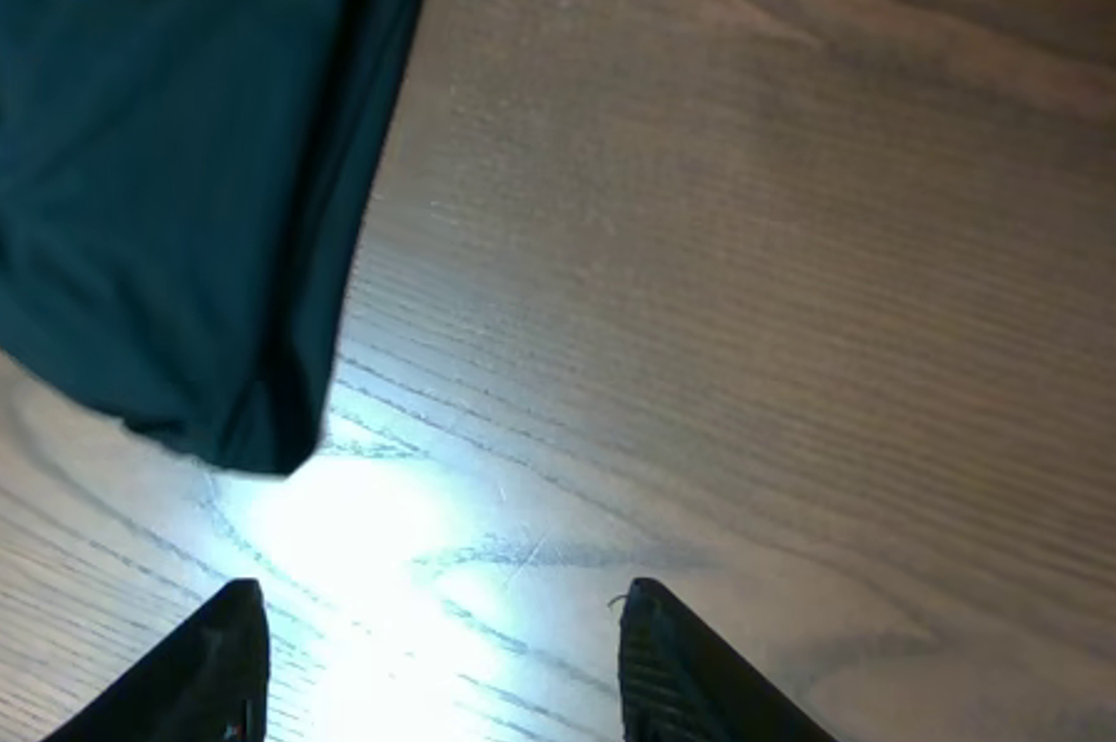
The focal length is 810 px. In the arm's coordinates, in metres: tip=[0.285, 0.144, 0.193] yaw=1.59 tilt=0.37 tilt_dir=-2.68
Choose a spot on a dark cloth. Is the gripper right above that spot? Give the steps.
Dark cloth: at (148, 48)
Where the gripper would land: (538, 391)
Error right in the image ≈ -0.149 m
Error up in the image ≈ 0.127 m
Image right, in the arm's axes = (cos(yaw), sin(yaw)) = (cos(1.59), sin(1.59)) = (-0.019, 1.000)
Image up, in the arm's axes = (-sin(yaw), cos(yaw)) = (-1.000, -0.019)
Move = error right × image right + error up × image up = -0.149 × (-0.019, 1.000) + 0.127 × (-1.000, -0.019) = (-0.124, -0.151) m
Goal = tip + move = (0.285, 0.144) + (-0.124, -0.151) = (0.161, -0.007) m
Length of the move = √((-0.124)² + (-0.151)²) = 0.195 m
Lined up (within 0.02 m)? 0.195 ≥ 0.02, so no
